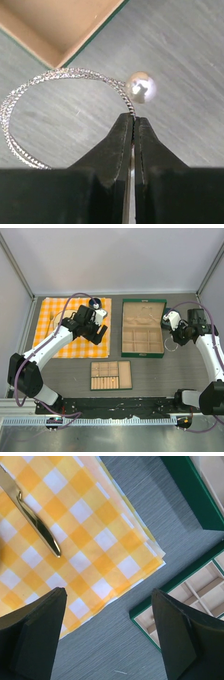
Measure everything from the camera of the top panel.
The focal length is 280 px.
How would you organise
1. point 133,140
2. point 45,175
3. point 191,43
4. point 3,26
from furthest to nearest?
point 191,43, point 3,26, point 133,140, point 45,175

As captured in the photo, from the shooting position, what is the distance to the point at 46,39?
0.262m

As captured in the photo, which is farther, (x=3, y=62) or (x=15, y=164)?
(x=15, y=164)

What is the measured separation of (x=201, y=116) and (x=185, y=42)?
0.086m

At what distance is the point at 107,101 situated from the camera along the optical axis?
29.4 centimetres

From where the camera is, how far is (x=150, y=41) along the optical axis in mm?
273

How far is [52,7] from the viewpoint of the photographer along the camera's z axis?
253mm

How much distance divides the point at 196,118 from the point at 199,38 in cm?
8.9

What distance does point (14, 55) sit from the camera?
10.65 inches

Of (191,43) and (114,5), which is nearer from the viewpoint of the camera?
(114,5)

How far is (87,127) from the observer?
304mm

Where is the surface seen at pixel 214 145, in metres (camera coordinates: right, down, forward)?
(0.120, 0.040, 0.325)

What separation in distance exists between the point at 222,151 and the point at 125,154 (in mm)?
269

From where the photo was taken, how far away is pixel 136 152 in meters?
0.096

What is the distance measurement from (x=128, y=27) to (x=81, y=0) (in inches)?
1.98

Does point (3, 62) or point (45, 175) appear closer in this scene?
point (45, 175)

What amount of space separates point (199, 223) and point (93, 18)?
0.814 ft

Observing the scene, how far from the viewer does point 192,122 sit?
311 millimetres

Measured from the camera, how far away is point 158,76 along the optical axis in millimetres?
288

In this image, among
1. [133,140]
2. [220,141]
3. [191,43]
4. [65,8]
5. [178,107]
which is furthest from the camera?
[220,141]

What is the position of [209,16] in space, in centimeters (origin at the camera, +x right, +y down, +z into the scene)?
(9.7, -9.5, 26.8)

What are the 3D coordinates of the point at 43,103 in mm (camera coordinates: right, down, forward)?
(-67, -9, 291)

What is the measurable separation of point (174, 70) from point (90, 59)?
86 mm
